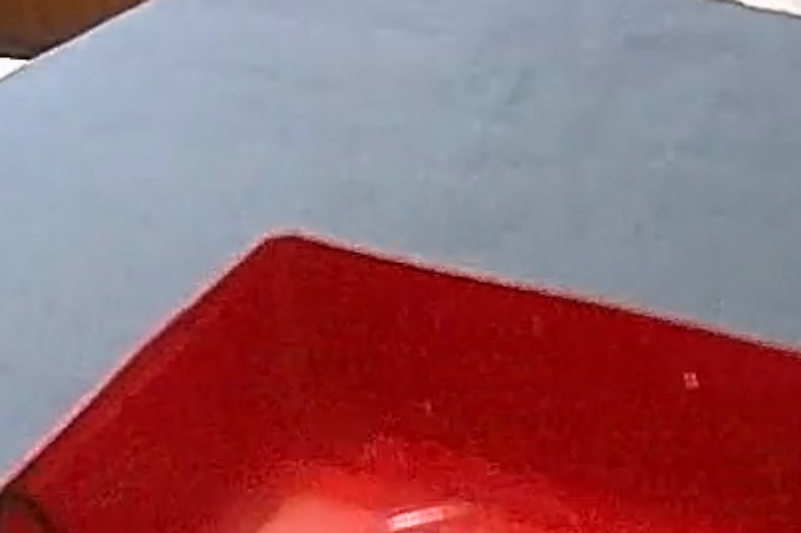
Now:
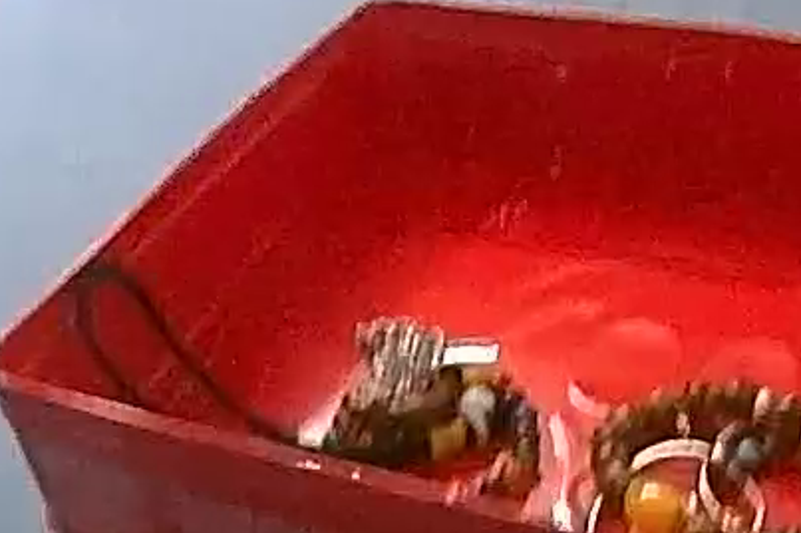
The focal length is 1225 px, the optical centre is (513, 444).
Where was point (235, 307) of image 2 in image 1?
[129, 527]
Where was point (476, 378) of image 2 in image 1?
out of view
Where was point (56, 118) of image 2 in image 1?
out of view
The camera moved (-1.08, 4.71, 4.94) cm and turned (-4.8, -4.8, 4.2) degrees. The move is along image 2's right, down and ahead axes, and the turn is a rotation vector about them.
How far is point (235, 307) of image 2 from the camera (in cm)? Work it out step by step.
In image 1: (129, 527)
Lens distortion: too large to triangulate
Depth: about 38.8 cm
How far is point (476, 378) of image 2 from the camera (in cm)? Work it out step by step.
In image 1: out of view, so can't triangulate
Depth: about 35.9 cm
